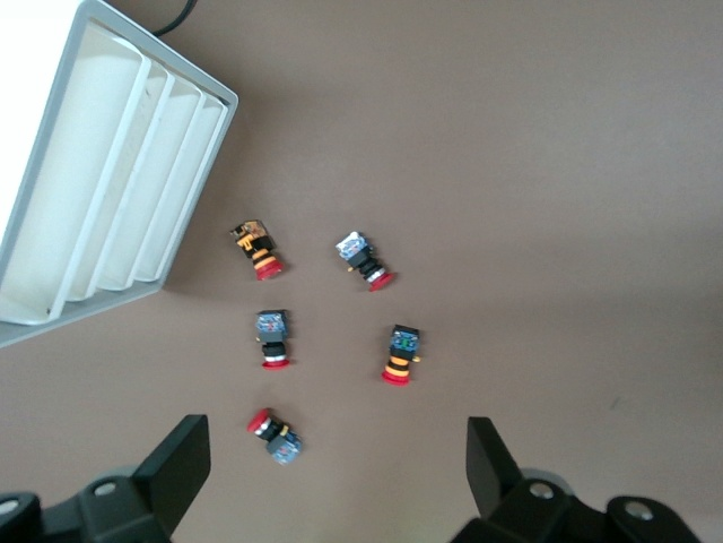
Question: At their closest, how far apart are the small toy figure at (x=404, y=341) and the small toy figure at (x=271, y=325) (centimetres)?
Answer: 13.0cm

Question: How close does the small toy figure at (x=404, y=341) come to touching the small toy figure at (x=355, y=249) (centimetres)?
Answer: 5.4cm

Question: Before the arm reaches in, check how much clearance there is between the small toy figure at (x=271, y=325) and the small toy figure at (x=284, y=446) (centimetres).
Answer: 6.6cm

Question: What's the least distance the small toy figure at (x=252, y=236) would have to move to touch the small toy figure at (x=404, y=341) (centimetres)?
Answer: 16.7cm

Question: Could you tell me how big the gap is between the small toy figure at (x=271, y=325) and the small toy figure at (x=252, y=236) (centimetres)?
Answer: 4.5cm

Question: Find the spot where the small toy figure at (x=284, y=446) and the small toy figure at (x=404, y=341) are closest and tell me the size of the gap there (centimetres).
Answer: 16.0cm

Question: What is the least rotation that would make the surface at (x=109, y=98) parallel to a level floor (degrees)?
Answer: 84 degrees

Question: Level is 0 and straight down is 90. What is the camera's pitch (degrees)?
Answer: 81 degrees

